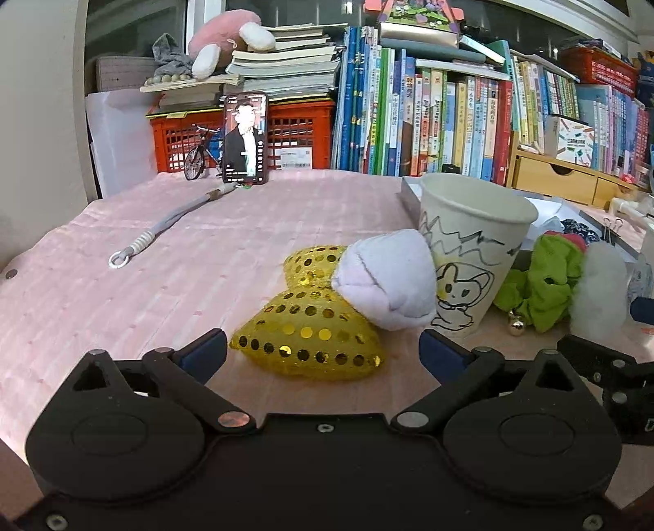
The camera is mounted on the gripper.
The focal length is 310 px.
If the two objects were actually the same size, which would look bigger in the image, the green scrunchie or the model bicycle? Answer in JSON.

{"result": "the green scrunchie"}

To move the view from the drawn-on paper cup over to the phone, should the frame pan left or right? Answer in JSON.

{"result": "left"}

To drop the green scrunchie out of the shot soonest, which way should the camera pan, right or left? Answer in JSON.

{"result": "left"}

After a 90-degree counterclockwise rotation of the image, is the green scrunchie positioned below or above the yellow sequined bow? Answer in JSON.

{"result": "above"}

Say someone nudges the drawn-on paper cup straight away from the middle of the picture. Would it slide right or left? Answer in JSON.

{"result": "right"}

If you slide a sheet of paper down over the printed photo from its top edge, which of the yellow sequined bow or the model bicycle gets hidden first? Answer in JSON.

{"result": "the model bicycle"}

